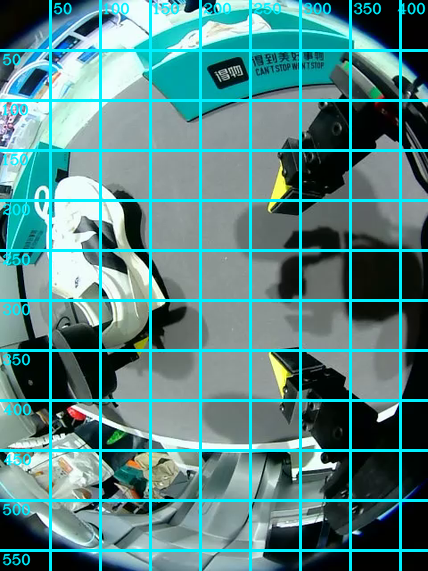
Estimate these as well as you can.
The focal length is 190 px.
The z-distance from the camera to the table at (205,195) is 254mm.
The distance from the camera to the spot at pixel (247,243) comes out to 239mm.
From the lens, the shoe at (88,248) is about 218mm away.
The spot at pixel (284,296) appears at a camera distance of 227mm.
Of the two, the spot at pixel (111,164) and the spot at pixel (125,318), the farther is the spot at pixel (111,164).
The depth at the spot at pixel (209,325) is 270mm.
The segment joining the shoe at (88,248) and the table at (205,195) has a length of 180mm.
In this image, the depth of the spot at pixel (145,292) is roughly 259mm.
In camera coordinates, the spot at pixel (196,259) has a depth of 268mm.
